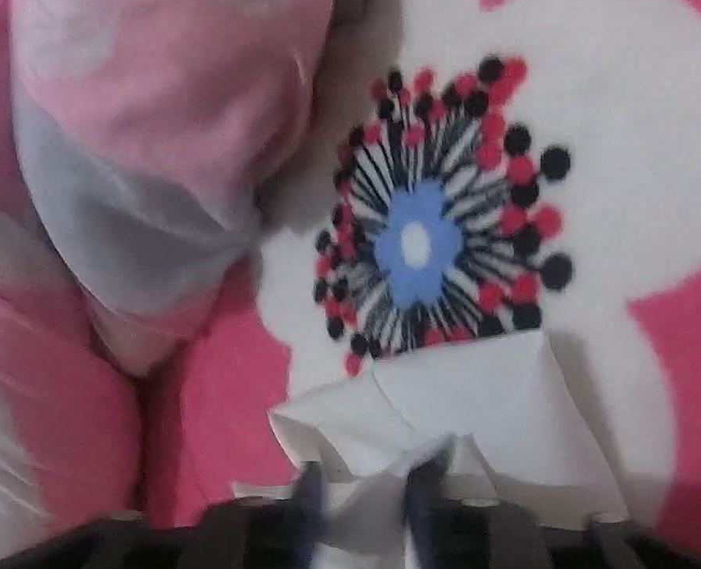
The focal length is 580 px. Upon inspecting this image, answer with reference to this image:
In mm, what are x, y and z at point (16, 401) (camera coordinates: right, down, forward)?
(-195, 63, 302)

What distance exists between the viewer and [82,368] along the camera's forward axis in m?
0.324

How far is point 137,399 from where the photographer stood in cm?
37.4

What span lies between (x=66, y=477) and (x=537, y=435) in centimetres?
31.7

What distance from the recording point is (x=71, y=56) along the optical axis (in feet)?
0.671

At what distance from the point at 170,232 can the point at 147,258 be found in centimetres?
2.6

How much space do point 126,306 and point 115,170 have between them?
9.0 cm

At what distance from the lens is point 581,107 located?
168 millimetres

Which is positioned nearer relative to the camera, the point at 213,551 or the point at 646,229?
the point at 213,551

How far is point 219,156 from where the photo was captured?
0.224 m

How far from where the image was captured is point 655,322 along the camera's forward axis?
0.474ft

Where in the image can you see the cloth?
(475, 406)

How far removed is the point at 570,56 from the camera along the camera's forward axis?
0.170 meters

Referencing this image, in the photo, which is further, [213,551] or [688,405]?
[688,405]

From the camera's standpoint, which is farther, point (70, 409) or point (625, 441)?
point (70, 409)

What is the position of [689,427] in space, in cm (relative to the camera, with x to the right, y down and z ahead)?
(8.8, 3.5, 13.2)

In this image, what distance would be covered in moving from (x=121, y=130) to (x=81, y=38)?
42 mm

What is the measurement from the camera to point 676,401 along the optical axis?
13.6 centimetres
